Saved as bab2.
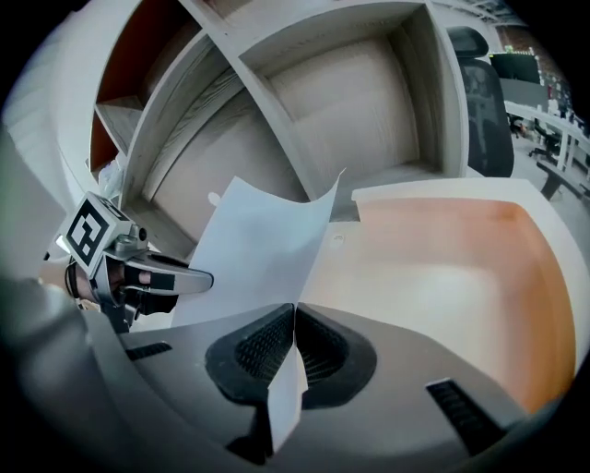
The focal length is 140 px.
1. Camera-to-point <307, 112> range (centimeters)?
21.6 cm.
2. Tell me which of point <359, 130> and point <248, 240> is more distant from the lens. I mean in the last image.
Point <359, 130>.
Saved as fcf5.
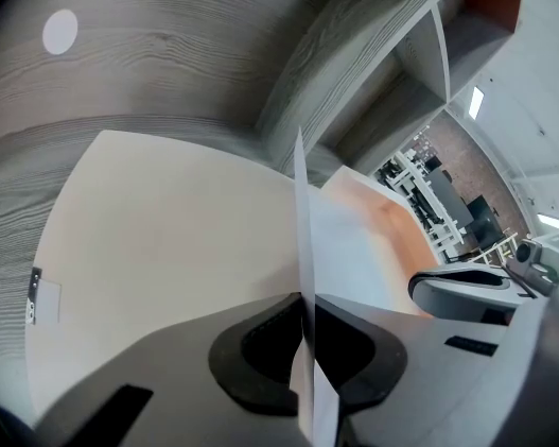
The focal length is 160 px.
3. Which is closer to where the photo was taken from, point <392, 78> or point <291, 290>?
Point <291, 290>.
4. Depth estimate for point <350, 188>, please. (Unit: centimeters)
23.8 cm.
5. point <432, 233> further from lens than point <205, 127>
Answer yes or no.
Yes.
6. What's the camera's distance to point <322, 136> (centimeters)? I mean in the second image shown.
35.5 cm.
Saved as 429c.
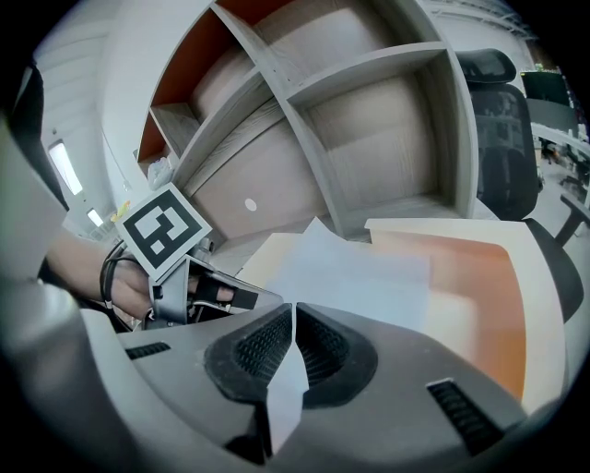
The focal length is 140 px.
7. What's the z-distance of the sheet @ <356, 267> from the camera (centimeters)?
21.2 cm.
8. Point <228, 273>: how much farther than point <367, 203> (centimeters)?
5.9 cm.
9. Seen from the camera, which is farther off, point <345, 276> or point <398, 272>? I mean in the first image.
Point <345, 276>.
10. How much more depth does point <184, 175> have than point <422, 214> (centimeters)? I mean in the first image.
20.8 cm.
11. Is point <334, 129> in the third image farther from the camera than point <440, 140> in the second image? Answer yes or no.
No.
